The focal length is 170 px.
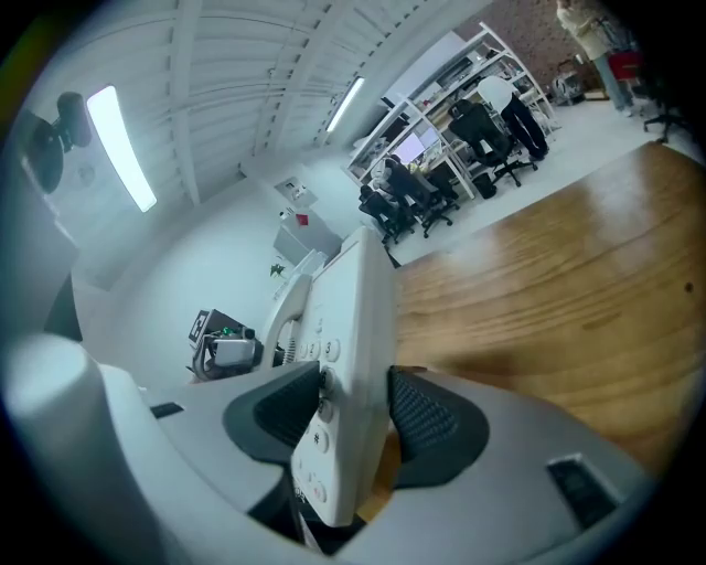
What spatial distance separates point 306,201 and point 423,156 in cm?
200.8

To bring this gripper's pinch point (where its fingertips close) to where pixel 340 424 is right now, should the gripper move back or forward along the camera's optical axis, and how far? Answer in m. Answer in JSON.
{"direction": "back", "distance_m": 0.029}

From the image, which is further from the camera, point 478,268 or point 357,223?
point 357,223

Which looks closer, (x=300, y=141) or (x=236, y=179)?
(x=236, y=179)

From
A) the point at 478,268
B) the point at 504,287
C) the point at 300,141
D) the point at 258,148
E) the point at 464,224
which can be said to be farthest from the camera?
the point at 300,141

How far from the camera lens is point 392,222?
2841 millimetres

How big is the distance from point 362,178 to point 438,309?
383.8 cm

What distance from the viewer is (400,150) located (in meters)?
2.299

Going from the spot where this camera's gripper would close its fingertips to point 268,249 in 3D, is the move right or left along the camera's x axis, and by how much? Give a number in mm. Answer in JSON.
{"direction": "left", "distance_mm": 1152}

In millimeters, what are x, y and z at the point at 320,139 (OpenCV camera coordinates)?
(-738, -3185, 3083)

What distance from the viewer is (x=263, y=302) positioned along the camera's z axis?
1940mm

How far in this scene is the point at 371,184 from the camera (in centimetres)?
281.1

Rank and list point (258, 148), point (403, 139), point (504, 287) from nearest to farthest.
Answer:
point (504, 287)
point (258, 148)
point (403, 139)

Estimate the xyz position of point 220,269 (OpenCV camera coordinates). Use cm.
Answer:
(-165.0, -12.6, 174.6)

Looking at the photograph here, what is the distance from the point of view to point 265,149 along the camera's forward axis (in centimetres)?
219.9

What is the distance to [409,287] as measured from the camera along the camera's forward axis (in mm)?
432

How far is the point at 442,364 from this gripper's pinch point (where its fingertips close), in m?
0.203

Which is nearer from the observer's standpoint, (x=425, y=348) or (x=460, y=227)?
(x=425, y=348)

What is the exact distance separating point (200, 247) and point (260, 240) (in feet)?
2.661

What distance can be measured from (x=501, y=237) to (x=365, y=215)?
10.211 ft

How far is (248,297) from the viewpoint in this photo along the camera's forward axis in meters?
1.866

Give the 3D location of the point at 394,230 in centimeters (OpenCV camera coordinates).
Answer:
(78.8, -95.2, 305.4)

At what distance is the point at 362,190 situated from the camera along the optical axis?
105.96 inches

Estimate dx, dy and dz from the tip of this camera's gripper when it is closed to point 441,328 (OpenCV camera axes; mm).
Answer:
(166, 34, 165)

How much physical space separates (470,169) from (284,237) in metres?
3.222

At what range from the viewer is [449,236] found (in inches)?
69.02

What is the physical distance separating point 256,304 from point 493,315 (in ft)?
7.285
